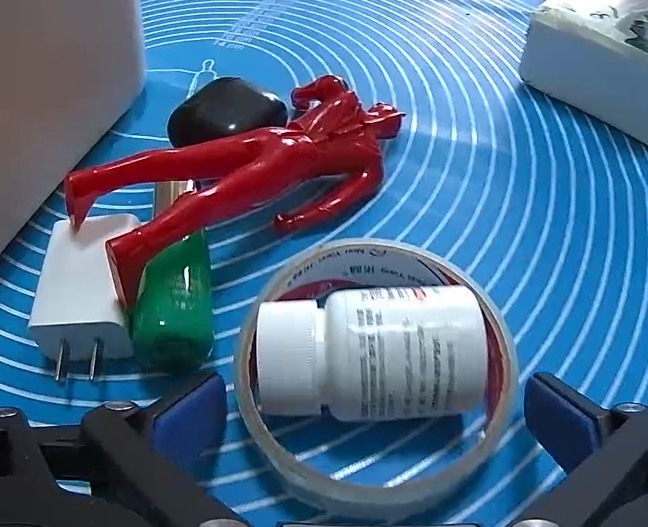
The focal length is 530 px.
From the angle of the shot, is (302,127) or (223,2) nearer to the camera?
(302,127)

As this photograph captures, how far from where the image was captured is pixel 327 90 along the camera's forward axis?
8.24 inches

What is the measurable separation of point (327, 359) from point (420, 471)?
49mm

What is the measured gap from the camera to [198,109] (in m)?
0.21

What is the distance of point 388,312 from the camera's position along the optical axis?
130 mm

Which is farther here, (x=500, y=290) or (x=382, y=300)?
(x=500, y=290)

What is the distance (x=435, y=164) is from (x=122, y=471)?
0.19 metres

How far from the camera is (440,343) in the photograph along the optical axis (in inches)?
5.01

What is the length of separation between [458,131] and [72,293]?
0.603 feet

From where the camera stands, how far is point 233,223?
204 mm

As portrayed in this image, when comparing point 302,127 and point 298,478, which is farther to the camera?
point 302,127

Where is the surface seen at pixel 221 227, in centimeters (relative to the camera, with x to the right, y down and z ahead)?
(-4.0, -1.4, 20.3)

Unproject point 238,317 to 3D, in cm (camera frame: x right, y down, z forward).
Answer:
(-2.9, 1.8, 17.7)

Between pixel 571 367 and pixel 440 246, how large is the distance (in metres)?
0.07

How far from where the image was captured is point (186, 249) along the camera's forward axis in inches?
6.54

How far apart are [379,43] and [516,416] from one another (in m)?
0.23

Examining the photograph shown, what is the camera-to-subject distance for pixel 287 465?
0.13m

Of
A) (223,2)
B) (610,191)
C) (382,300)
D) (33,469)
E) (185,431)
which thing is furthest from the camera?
(223,2)

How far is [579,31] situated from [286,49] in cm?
16.4

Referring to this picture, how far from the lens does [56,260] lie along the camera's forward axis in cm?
16.7

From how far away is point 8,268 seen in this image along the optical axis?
18.9cm

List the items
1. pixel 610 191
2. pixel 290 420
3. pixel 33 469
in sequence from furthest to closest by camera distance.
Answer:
pixel 610 191, pixel 290 420, pixel 33 469

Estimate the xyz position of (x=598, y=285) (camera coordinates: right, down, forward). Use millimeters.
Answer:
(106, 9, 186)
